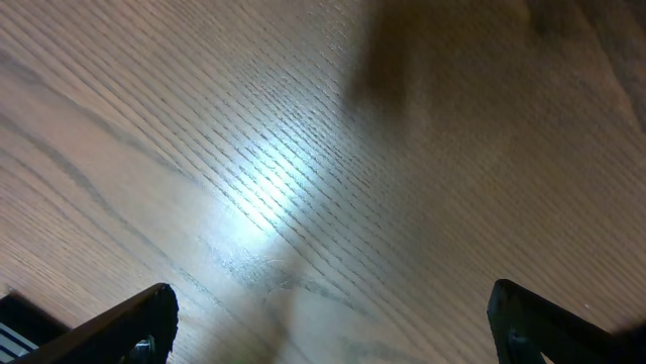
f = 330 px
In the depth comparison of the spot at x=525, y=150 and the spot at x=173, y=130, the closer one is the spot at x=525, y=150.
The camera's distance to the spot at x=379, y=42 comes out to 16 centimetres.
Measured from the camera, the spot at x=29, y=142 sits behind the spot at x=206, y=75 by 3 centimetres.
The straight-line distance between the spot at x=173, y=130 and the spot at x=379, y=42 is 13 centimetres.
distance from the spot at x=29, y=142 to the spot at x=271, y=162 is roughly 17 centimetres
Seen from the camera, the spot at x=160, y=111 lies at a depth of 19 centimetres.
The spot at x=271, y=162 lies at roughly 20 centimetres from the camera.
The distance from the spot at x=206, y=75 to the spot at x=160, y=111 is 4 centimetres.
